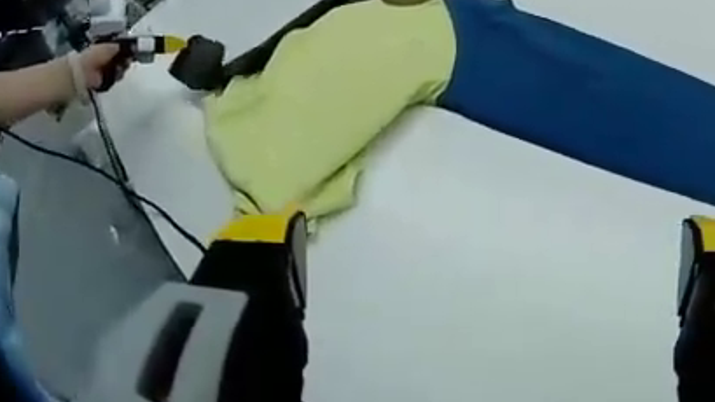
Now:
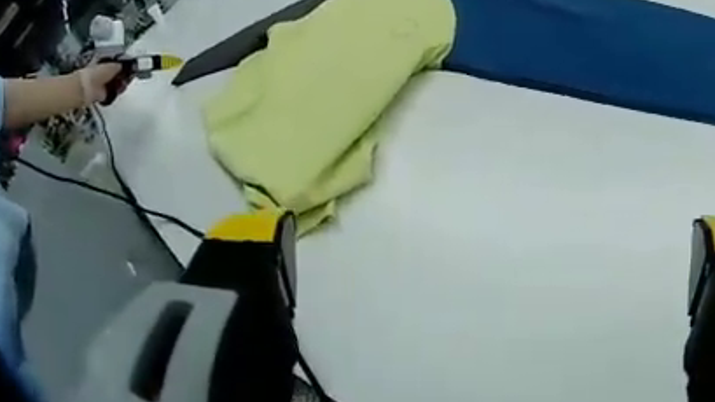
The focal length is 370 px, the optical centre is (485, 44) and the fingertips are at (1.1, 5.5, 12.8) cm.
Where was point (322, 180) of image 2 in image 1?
[308, 197]
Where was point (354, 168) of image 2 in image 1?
[337, 192]
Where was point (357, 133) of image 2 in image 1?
[345, 157]
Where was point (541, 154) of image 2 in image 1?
[520, 206]
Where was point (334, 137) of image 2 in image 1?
[325, 156]
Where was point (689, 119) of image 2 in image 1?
[667, 189]
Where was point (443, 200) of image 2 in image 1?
[419, 235]
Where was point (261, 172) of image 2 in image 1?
[252, 178]
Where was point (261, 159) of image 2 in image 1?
[253, 167]
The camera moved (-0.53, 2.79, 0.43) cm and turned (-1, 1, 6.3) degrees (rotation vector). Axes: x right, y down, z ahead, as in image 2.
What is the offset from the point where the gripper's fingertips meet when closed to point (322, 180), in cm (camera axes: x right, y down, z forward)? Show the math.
Match in image 1: (308, 197)
Lens distortion: too large to triangulate
Depth ≈ 21.9 cm
Right of the camera ≈ -11.0 cm
Down from the camera ≈ 9.1 cm
From the fingertips = (right, down, depth) - fingertips = (-11.0, 9.1, 21.9) - (1.1, 5.5, 12.8) = (-12.1, 3.6, 9.1) cm
Between the fingers? no
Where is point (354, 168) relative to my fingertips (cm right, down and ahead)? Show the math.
Match in image 1: (337, 192)
Lens distortion: too large to triangulate
Depth ≈ 22.9 cm
Right of the camera ≈ -8.9 cm
Down from the camera ≈ 8.4 cm
From the fingertips = (right, down, depth) - fingertips = (-8.9, 8.4, 22.9) - (1.1, 5.5, 12.8) = (-10.0, 2.9, 10.1) cm
Between the fingers? no
